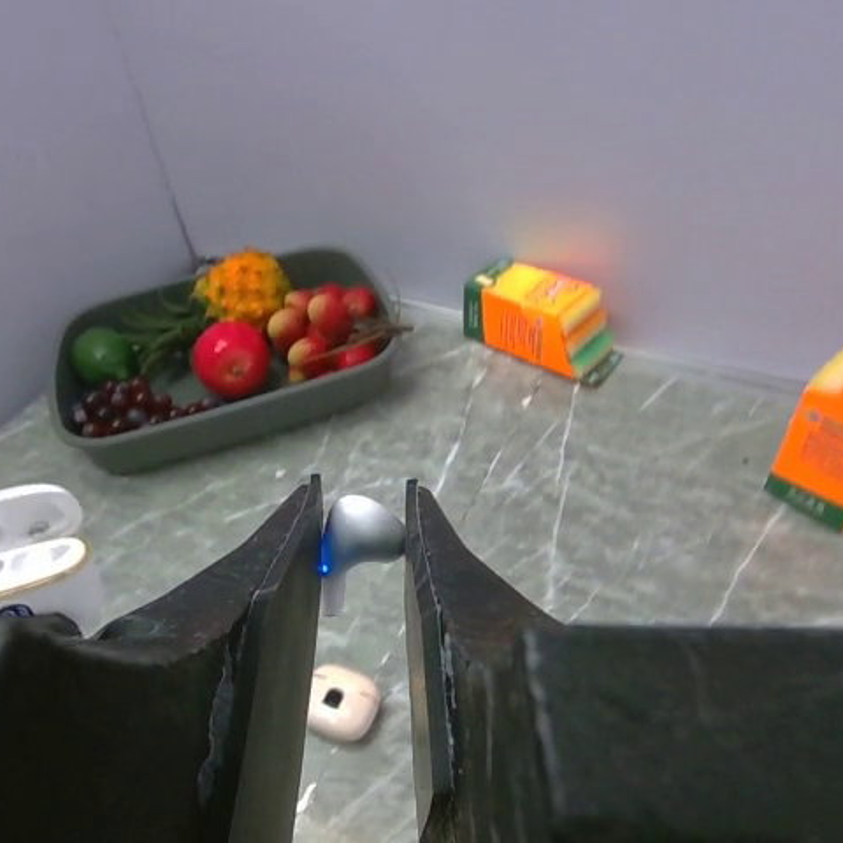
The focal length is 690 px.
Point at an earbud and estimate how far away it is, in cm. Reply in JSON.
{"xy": [364, 531], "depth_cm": 15.1}
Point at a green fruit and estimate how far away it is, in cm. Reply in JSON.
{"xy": [102, 355], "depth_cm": 72.9}
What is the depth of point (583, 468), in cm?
62.2
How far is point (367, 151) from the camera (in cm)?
75.5
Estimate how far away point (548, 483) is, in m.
0.614
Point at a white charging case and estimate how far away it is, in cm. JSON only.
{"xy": [6, 554], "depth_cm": 23.3}
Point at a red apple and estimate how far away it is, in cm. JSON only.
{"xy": [230, 350], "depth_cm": 69.0}
